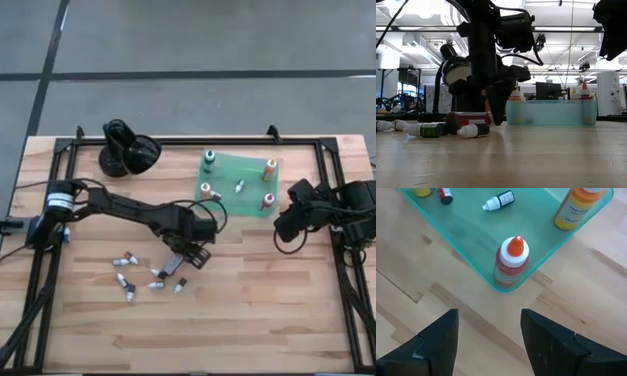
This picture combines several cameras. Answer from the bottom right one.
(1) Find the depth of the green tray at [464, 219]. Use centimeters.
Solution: It's 30.2 cm away.
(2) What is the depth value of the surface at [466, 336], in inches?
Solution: 10.4 in from the camera.
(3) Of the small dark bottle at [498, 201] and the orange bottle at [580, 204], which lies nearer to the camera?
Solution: The orange bottle is nearer.
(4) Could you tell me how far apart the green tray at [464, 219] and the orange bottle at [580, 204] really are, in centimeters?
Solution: Somewhere around 15.9 cm.
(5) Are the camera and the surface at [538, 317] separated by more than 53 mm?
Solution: Yes.
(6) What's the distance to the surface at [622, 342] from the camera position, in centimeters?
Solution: 27.7 cm from the camera.
